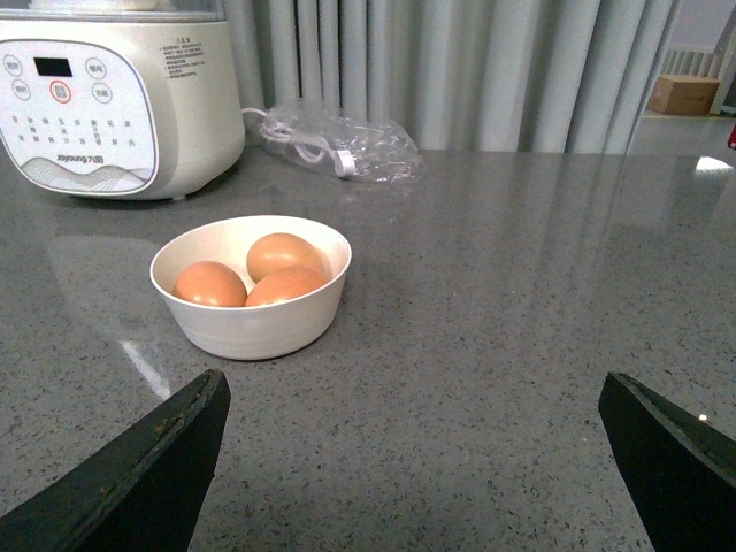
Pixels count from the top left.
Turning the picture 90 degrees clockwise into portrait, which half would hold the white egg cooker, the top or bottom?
Top.
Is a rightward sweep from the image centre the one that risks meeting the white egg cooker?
No.
